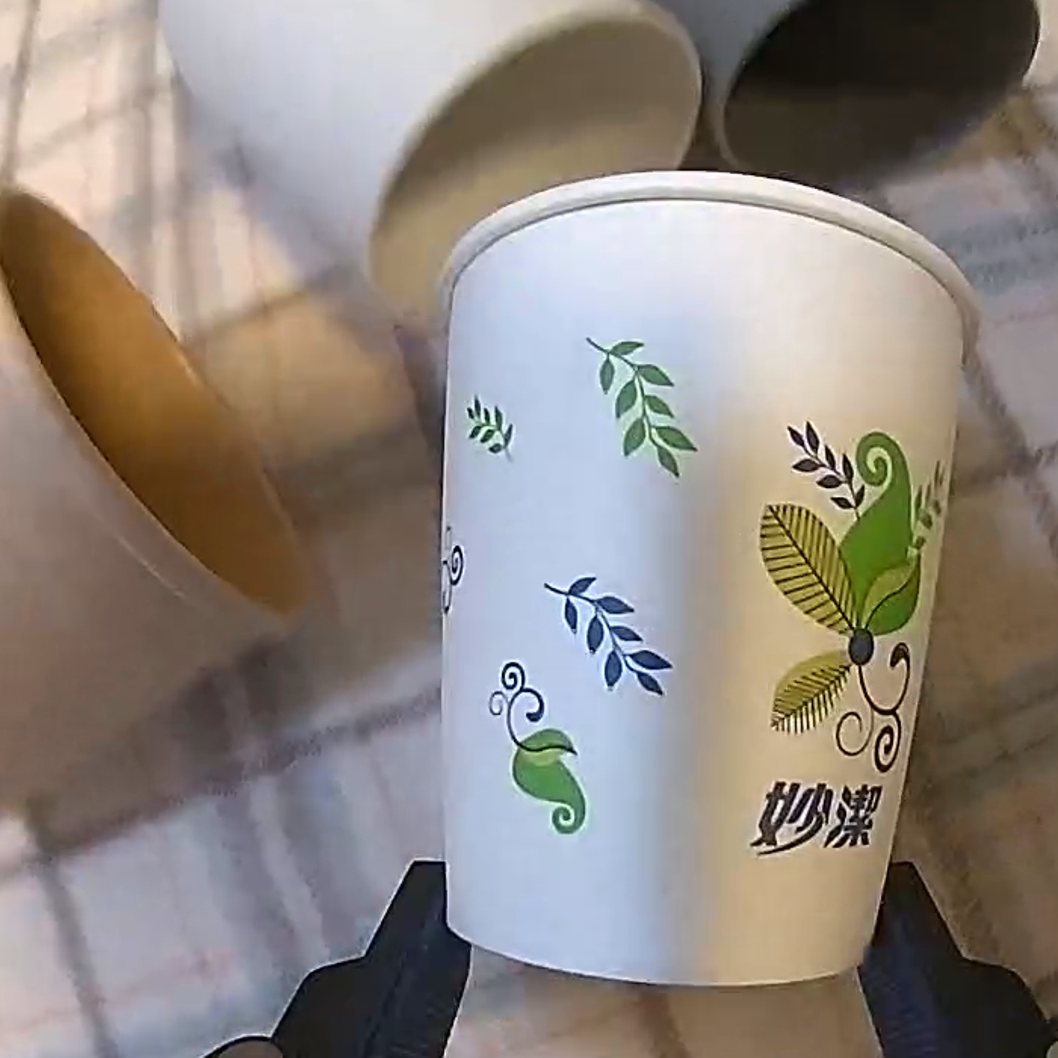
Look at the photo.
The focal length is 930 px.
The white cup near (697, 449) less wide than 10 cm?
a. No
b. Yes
b
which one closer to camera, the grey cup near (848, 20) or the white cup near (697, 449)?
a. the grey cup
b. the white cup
b
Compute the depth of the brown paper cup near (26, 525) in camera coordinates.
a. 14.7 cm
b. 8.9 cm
b
